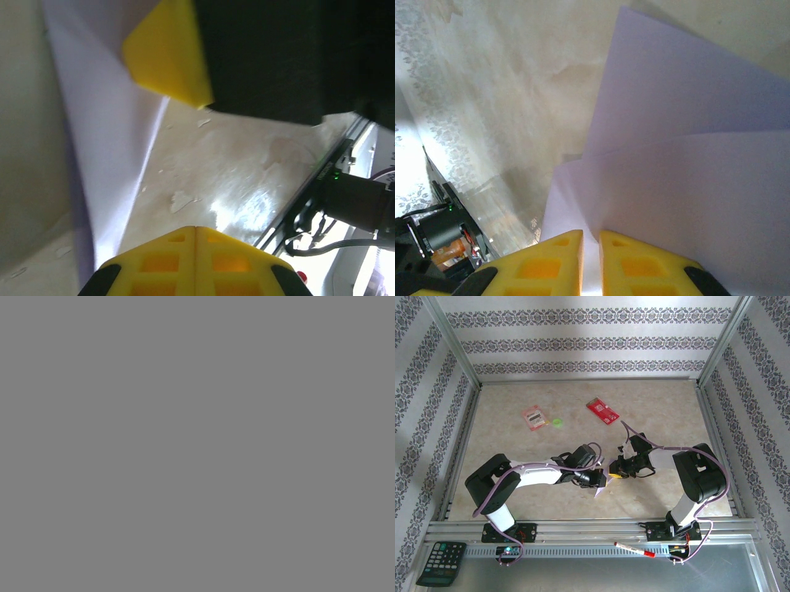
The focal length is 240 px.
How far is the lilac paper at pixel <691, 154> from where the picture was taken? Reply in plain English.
The estimated depth of the lilac paper at pixel <691, 154> from the camera is 5.5 centimeters.
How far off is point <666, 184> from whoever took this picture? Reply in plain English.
Seen from the camera, point <666, 184> lies at a depth of 6.3 centimeters.
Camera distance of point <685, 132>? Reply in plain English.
The picture puts point <685, 132> at a depth of 5.4 centimeters.
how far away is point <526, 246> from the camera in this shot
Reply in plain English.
The camera sees point <526, 246> at a depth of 19.7 centimeters.
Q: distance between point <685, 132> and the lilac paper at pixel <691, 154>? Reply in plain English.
Straight-line distance, point <685, 132> to the lilac paper at pixel <691, 154>: 0.5 centimeters.
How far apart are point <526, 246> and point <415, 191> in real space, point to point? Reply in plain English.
The real-world distance between point <526, 246> and point <415, 191> is approximately 64.1 centimeters.
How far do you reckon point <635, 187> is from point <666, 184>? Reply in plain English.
Point <666, 184> lies at a distance from point <635, 187> of about 1.2 centimeters.
